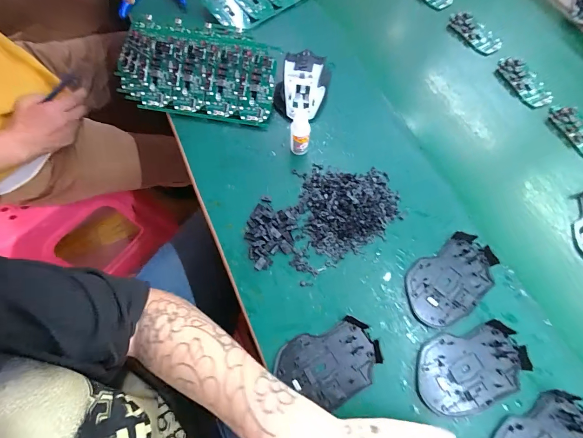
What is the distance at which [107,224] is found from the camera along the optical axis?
1.125 meters

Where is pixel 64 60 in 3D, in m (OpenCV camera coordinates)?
(-0.559, -0.390, 0.764)

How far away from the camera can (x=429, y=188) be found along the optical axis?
15.81 inches

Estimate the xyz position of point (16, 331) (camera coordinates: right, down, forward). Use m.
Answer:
(-0.187, 0.076, 0.211)

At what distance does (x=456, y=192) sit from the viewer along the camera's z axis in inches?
15.83

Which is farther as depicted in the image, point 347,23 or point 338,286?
point 347,23

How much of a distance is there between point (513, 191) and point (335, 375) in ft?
1.063

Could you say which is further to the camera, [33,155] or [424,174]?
[33,155]

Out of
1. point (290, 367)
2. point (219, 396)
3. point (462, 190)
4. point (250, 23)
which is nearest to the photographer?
point (219, 396)

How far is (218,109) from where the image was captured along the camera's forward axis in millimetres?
436

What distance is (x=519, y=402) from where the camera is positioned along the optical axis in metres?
0.312

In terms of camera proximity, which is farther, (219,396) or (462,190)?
(462,190)

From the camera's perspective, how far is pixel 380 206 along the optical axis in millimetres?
382

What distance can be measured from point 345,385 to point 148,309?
212 mm

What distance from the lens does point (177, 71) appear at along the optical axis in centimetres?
43.5

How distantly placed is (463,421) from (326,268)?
0.198 metres

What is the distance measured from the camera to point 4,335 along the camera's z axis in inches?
8.02

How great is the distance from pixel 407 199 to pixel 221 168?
247mm

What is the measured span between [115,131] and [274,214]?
53.9 centimetres

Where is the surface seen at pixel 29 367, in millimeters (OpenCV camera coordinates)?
(-173, 98, 205)

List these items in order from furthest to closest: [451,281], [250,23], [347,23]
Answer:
[347,23] → [250,23] → [451,281]

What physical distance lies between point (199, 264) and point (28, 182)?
369 mm

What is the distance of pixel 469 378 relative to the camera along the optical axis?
31.9 cm
